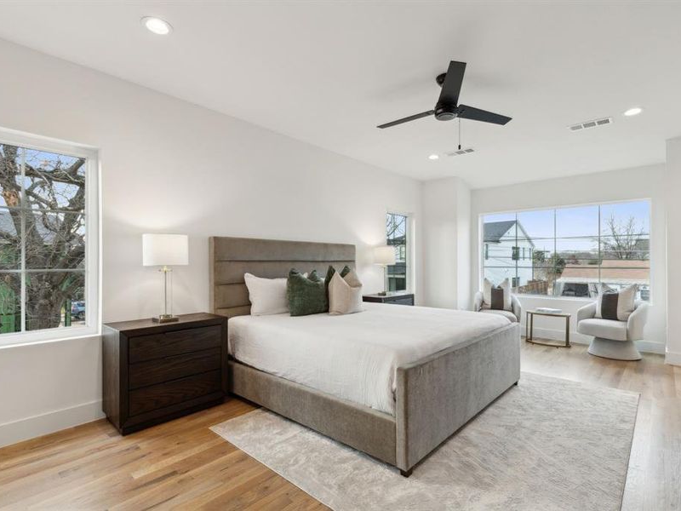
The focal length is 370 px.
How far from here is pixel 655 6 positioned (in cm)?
206

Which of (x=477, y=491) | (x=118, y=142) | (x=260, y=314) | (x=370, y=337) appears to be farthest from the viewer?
(x=260, y=314)

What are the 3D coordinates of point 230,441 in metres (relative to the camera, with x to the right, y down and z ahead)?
(-0.76, 1.29, 2.54)

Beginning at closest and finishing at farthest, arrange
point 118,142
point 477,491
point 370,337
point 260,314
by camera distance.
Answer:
point 477,491, point 370,337, point 118,142, point 260,314

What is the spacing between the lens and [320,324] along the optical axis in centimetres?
303

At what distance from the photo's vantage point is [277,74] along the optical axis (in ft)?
9.64

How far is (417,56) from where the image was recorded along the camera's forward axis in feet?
8.64

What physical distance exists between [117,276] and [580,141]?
16.8 ft

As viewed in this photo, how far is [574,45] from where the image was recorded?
96.7 inches

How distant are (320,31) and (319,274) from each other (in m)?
2.82

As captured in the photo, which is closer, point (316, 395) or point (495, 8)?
point (495, 8)

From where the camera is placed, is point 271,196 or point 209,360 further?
point 271,196

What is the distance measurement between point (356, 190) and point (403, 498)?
4.10 m

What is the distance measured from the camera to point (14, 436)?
2.54 meters

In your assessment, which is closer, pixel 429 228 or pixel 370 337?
pixel 370 337

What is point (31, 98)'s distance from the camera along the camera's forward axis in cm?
265

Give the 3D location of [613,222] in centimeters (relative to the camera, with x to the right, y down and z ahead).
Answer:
(425, -51, 562)

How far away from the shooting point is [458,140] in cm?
444

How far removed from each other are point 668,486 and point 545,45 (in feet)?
9.16

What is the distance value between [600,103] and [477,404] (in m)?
2.91

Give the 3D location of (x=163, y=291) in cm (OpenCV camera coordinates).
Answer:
(-159, 32, 330)

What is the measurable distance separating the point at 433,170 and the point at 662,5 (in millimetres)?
3828

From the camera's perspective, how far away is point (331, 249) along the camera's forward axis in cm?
482
